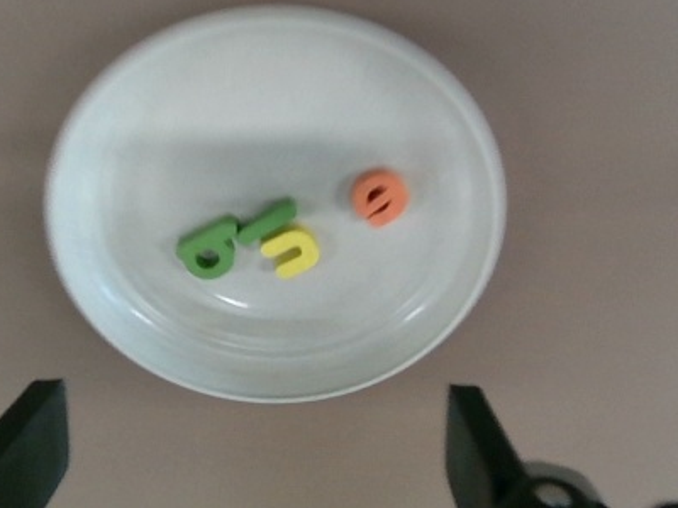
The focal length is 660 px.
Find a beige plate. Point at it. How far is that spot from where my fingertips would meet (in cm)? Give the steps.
Where the fingertips would meet: at (262, 398), depth ~ 16.4 cm
Beige plate: at (268, 90), depth ~ 28.2 cm
Ahead = object depth - fingertip depth = 28.2 - 16.4 = 11.8 cm
Right of the fingertips ~ -0.5 cm
Down from the fingertips ~ -9.0 cm
Straight-line distance = sqrt(ahead**2 + right**2 + down**2) = sqrt(11.8**2 + (-0.5)**2 + (-9.0)**2) = 14.8 cm
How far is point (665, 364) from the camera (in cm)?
35.8
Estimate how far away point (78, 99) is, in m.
0.288
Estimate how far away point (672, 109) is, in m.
0.295
